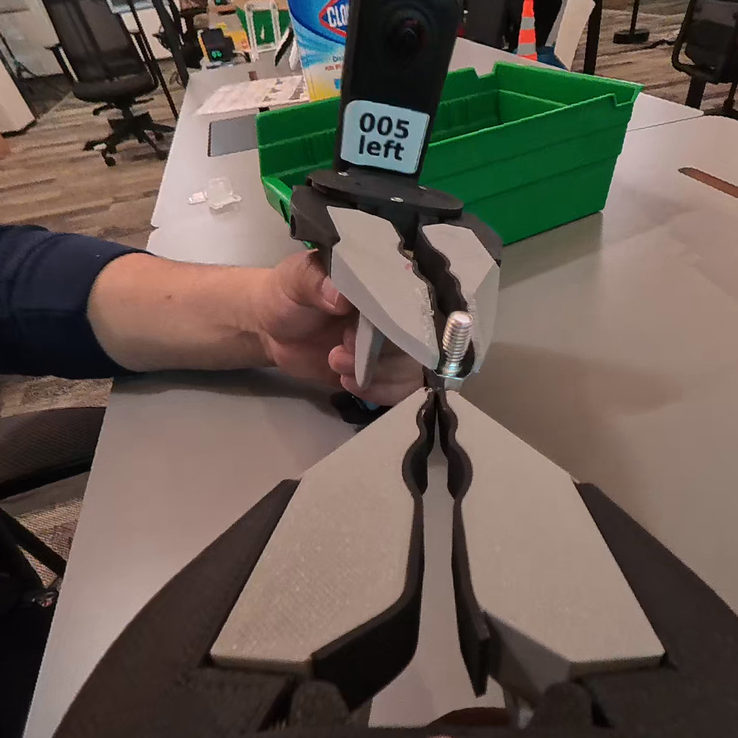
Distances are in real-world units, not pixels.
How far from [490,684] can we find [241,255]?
0.462 meters

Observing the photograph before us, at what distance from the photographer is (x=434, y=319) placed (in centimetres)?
14.6

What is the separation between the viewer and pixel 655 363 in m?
0.289

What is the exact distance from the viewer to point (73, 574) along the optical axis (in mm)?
251

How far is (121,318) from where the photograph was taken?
1.162 ft

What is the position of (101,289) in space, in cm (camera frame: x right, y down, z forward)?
(-17.0, -4.7, 35.9)

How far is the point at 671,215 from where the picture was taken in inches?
17.64

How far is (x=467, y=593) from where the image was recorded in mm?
67

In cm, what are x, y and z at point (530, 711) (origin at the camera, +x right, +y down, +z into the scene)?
(2.6, 5.4, 6.6)

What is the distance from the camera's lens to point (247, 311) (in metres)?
0.315

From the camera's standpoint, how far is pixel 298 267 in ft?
0.780

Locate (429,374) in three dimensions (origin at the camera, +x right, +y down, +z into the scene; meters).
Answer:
(0.021, 0.003, 0.150)

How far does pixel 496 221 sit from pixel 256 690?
425 millimetres

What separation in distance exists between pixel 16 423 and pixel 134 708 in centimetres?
49.6

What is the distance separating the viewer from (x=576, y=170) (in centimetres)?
43.0
